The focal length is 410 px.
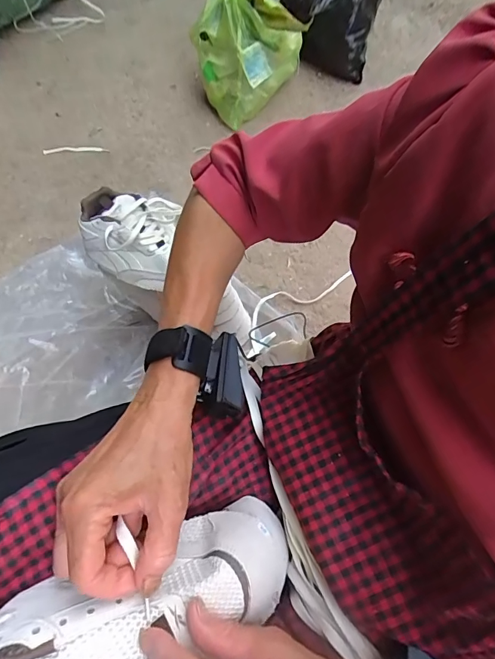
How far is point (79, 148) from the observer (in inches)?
39.85

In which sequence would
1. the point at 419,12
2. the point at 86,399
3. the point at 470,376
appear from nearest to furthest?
the point at 470,376 → the point at 86,399 → the point at 419,12

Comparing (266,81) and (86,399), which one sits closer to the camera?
(86,399)

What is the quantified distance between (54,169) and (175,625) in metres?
1.022

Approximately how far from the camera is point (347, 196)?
28.6cm

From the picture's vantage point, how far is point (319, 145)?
0.290m

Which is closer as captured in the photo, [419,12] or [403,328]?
[403,328]

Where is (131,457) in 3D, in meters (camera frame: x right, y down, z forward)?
(-0.075, 0.082, 0.268)

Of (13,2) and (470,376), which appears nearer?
(470,376)

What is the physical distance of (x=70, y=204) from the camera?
3.182 feet

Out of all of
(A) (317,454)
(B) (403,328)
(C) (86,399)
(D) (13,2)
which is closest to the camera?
(B) (403,328)

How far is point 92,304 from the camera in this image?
829 millimetres

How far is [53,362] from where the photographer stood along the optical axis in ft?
2.611

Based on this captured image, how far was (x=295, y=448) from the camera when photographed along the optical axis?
0.329 metres

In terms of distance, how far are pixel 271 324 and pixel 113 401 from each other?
0.326m

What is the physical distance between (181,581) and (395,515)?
155 mm

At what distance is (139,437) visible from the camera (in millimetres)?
275

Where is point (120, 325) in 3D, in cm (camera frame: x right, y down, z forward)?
(-24.9, -0.8, 81.4)

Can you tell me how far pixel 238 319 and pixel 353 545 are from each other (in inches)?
21.46

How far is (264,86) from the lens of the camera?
1.001 meters

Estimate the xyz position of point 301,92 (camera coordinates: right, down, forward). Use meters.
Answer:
(0.143, -0.626, 1.060)

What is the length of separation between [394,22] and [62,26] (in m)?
0.963

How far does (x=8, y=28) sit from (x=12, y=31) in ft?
0.037
